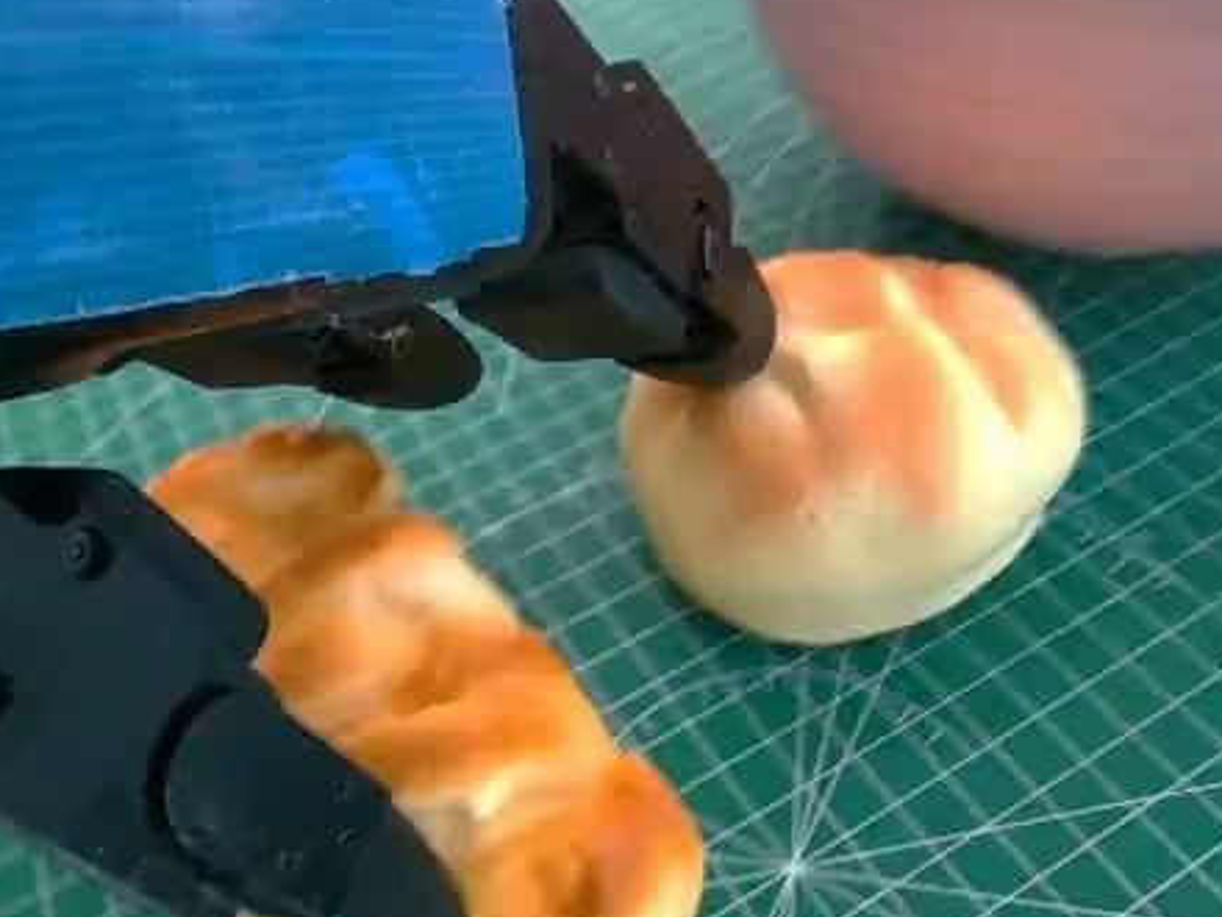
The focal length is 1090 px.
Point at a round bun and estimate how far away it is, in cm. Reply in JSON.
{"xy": [873, 471], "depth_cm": 16.8}
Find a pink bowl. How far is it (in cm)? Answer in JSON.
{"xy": [1078, 34], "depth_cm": 17.6}
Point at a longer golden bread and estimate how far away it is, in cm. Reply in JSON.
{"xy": [445, 785], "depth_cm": 13.6}
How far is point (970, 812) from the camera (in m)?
0.168
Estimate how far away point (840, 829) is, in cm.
16.9
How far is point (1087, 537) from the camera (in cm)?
20.1
